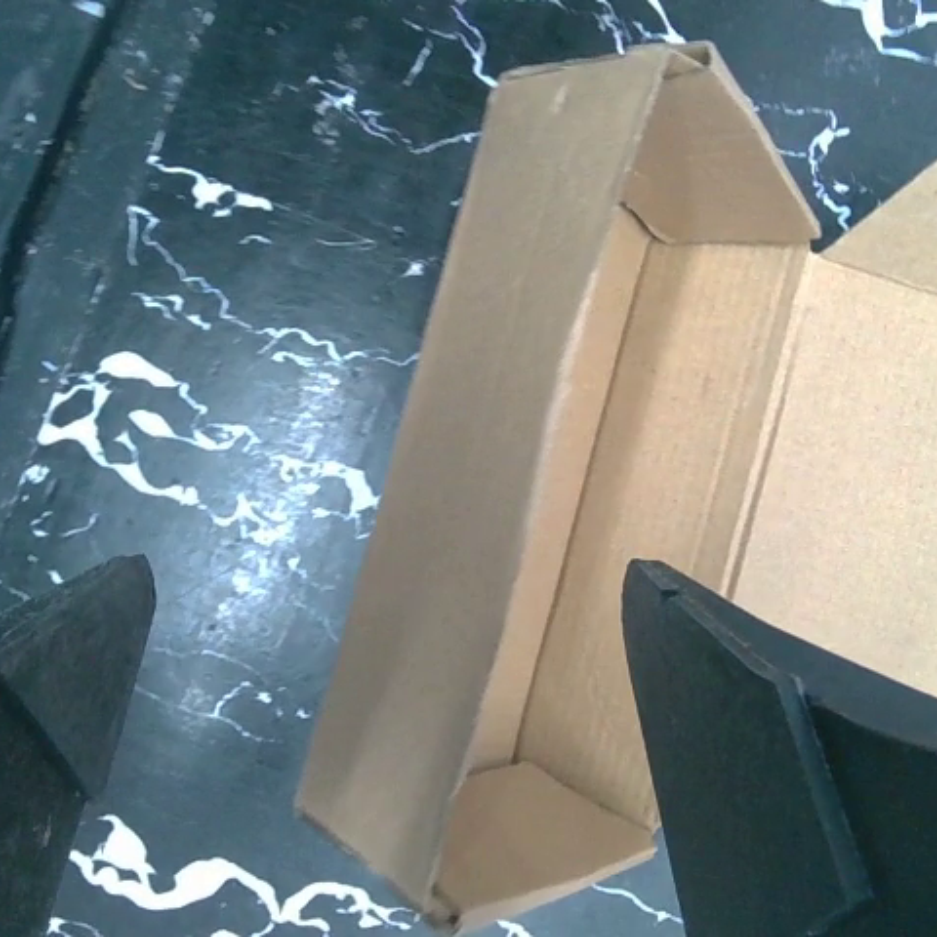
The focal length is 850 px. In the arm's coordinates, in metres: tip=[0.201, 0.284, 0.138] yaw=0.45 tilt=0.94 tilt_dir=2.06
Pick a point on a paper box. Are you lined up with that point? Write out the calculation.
Paper box: at (846, 428)
Where the gripper would land, going straight down: (395, 568)
Gap right in the image ≈ 0.133 m
Gap up in the image ≈ 0.038 m
Image right, in the arm's axes = (cos(yaw), sin(yaw)) = (cos(0.45), sin(0.45)) = (0.900, 0.435)
Image up, in the arm's axes = (-sin(yaw), cos(yaw)) = (-0.435, 0.900)
Move = gap right × image right + gap up × image up = 0.133 × (0.900, 0.435) + 0.038 × (-0.435, 0.900) = (0.103, 0.092) m
Target = tip + move = (0.201, 0.284) + (0.103, 0.092) = (0.304, 0.376) m
Distance to move = √(0.103² + 0.092²) = 0.138 m
Lined up (within 0.02 m)? 0.138 ≥ 0.02, so no
